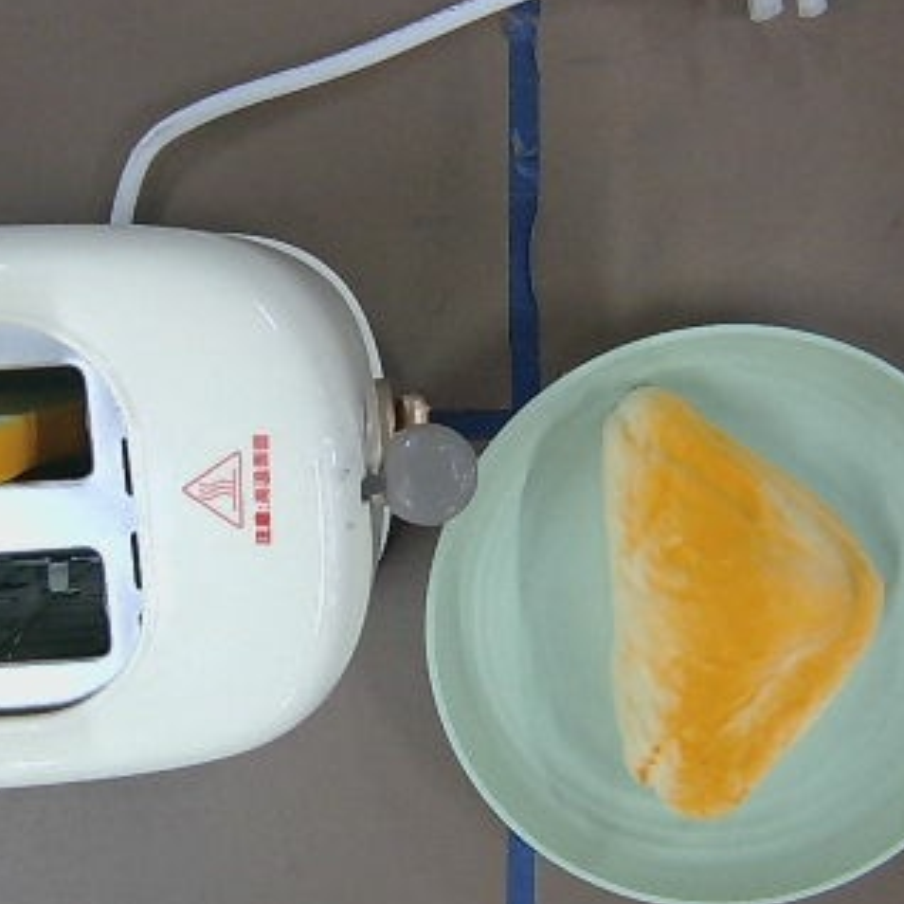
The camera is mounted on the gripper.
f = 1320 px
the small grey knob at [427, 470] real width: 2.2 centimeters.
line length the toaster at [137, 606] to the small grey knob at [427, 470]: 7.3 centimeters.
